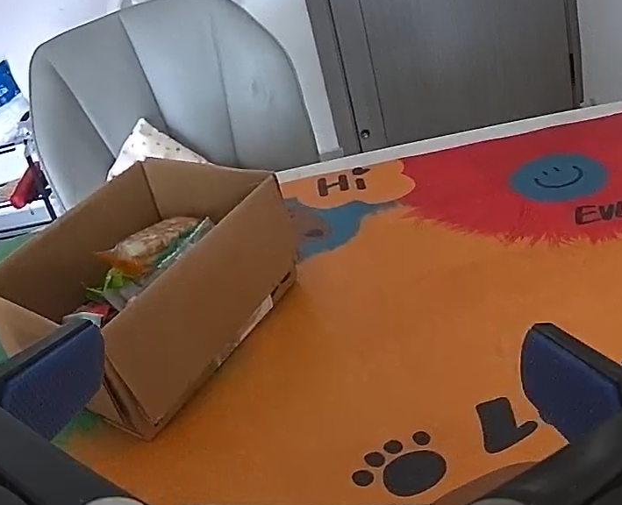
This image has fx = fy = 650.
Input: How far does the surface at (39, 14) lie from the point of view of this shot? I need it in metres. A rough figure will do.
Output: 1.99 metres.
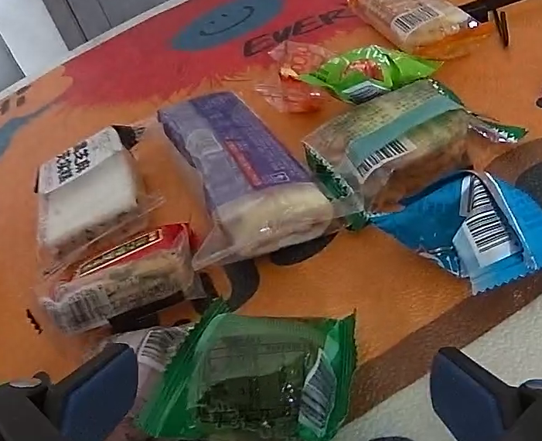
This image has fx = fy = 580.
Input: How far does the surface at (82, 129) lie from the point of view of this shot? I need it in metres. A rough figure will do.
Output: 0.38 metres.
